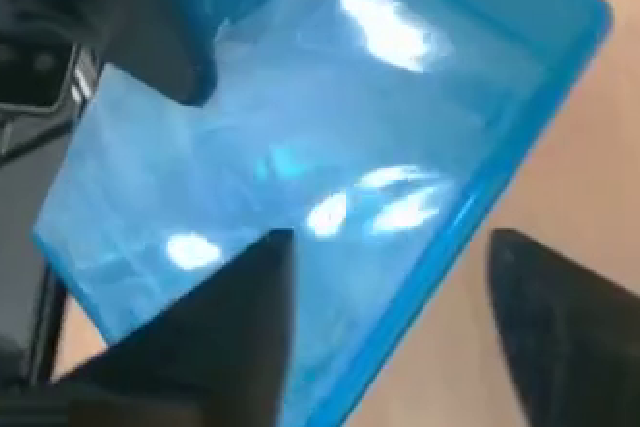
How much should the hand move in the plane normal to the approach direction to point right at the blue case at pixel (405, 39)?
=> 0.1 inches to the right, then 1.1 inches up
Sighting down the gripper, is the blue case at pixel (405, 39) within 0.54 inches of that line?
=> no
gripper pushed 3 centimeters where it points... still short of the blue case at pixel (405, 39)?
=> yes
